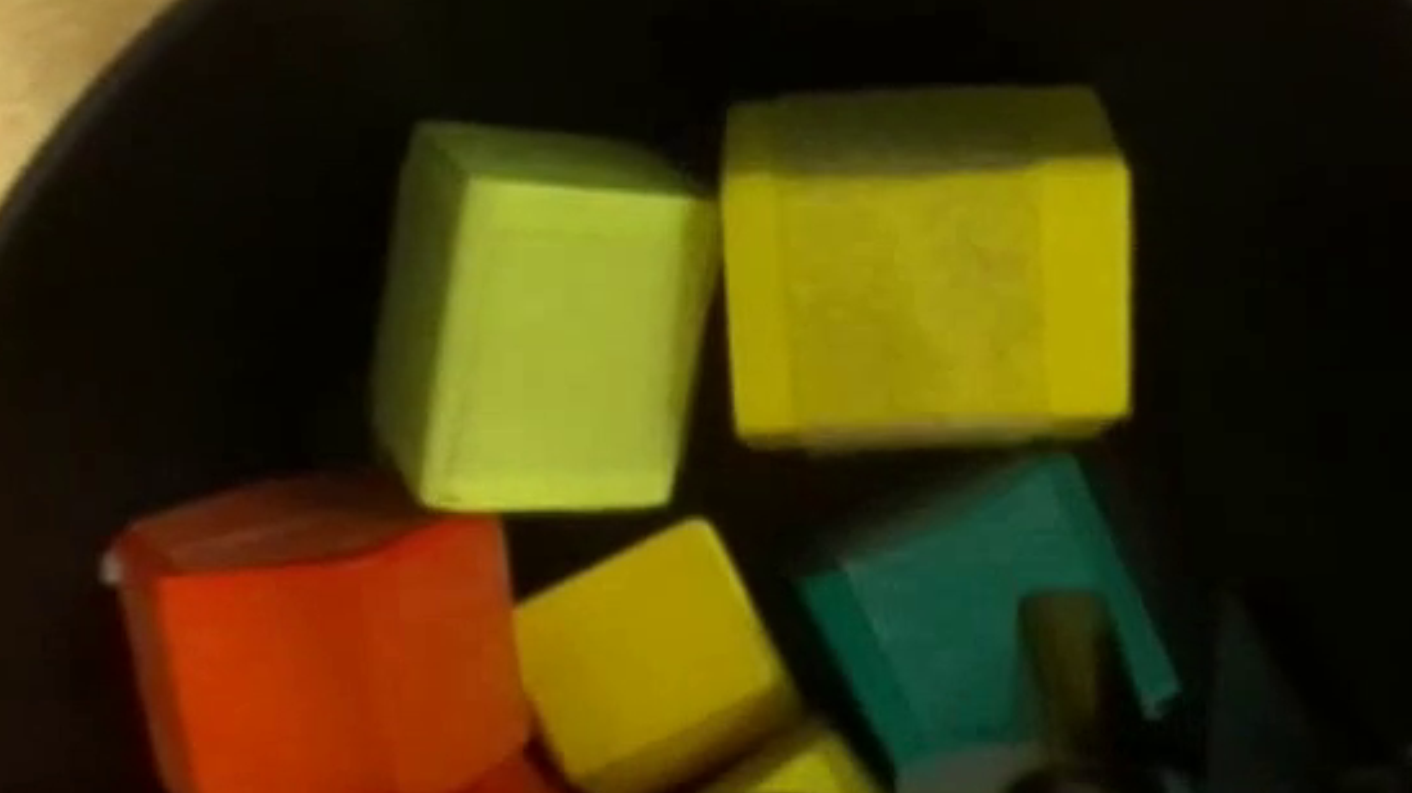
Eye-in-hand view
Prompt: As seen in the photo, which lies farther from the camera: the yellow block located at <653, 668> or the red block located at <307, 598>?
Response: yellow block

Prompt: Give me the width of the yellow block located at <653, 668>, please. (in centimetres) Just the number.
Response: 2.7

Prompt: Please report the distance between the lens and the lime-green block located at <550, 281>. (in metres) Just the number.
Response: 0.183

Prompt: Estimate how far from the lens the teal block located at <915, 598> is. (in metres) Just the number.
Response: 0.208

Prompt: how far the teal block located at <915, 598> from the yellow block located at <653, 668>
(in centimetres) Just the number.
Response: 3.0

